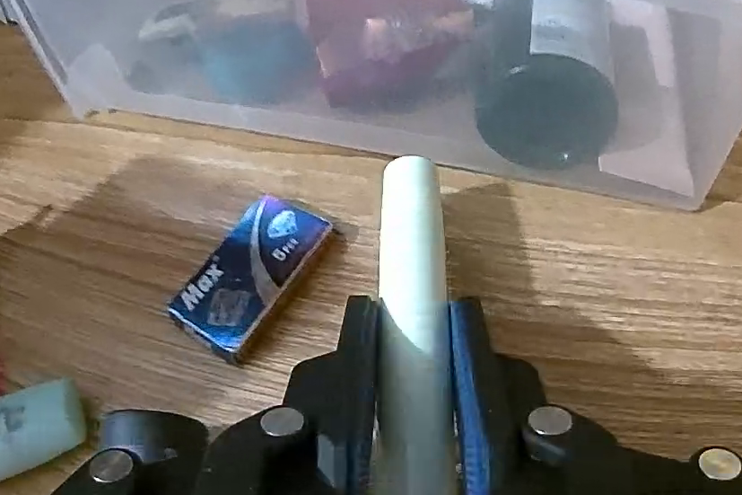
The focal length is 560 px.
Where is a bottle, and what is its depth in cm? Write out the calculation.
Position in the image: (543, 78)
Endpoints: (478, 74), (613, 79)
Apparent size = √((613 - 478)² + (79 - 74)²) = 135 px
Physical size ≈ 3.4 cm
Depth = focal length × physical size / apparent size = 560 × 3.4 / 135 = 14.1 cm
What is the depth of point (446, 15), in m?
0.127
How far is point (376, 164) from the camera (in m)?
0.180
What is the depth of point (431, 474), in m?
0.090
